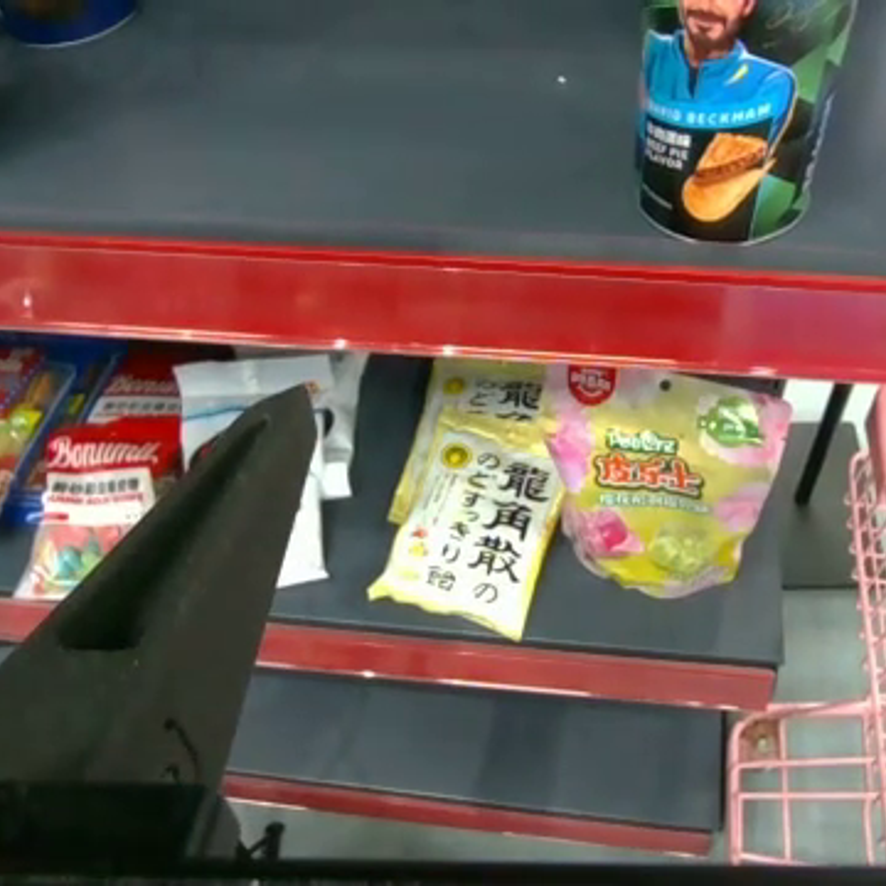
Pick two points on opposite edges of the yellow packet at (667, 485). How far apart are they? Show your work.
True size: about 14.8 cm
Edges: (557, 463), (762, 504)
Size in the image = sqrt((762 - 557)^2 + (504 - 463)^2) = 209 px
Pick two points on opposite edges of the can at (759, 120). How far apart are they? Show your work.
True size: about 5.7 cm
Edges: (641, 115), (825, 123)
Size in the image = sqrt((825 - 641)^2 + (123 - 115)^2) = 184 px
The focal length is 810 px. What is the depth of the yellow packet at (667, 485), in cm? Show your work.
Depth = focal length * true size / size in the image = 810 * 14.8 / 209 = 57.4 cm
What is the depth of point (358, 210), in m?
0.302
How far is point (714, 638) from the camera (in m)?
0.632
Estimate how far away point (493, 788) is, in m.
0.968
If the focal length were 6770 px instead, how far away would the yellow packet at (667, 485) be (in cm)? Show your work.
Depth = focal length * true size / size in the image = 6770 * 14.8 / 209 = 479.4 cm
